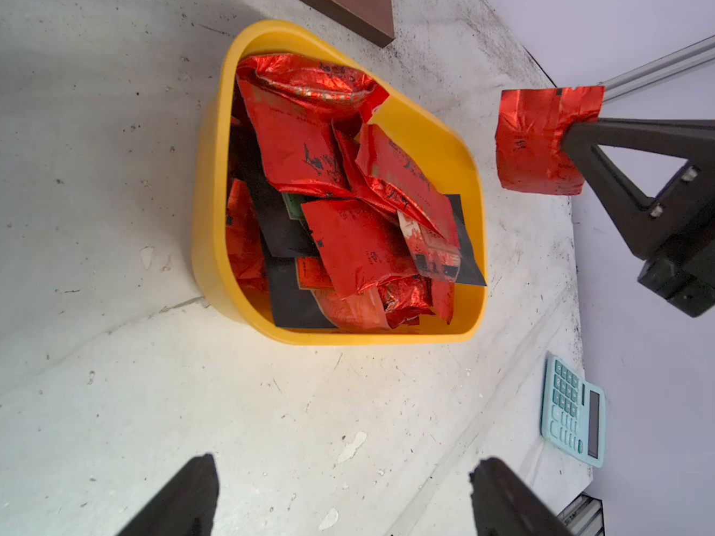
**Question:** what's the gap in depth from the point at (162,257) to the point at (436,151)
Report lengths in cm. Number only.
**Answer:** 12.3

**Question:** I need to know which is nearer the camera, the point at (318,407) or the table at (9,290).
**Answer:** table at (9,290)

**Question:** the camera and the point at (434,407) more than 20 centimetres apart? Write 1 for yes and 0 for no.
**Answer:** 1

